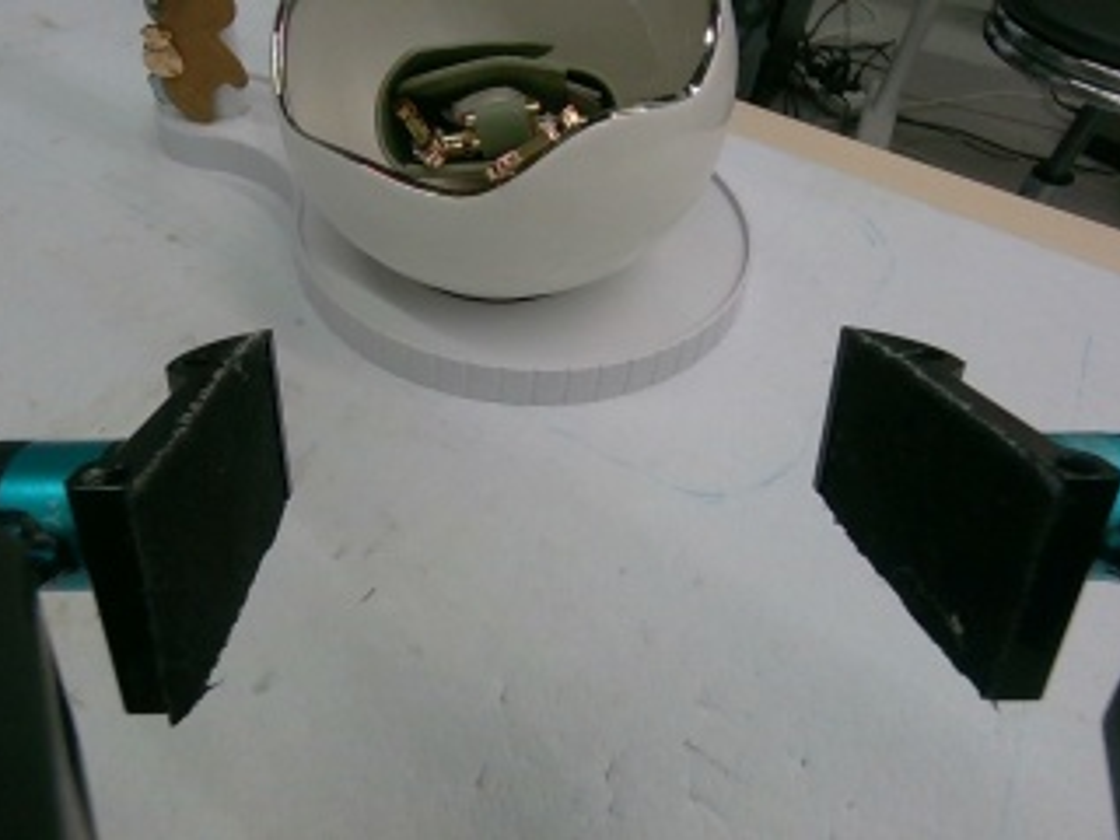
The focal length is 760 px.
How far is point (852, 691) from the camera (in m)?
0.18
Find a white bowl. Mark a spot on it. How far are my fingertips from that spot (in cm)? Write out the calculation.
Where the fingertips would meet: at (552, 463), depth ≈ 11.2 cm
White bowl: at (540, 236), depth ≈ 20.0 cm
Forward = object depth - fingertip depth = 20.0 - 11.2 = 8.8 cm
Right of the fingertips ≈ 0.4 cm
Down from the fingertips ≈ -5.4 cm
Distance = √(forward² + right² + down²) = √(8.8² + 0.4² + (-5.4)²) = 10.3 cm
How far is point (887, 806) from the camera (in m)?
0.17
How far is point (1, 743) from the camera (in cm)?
4.8
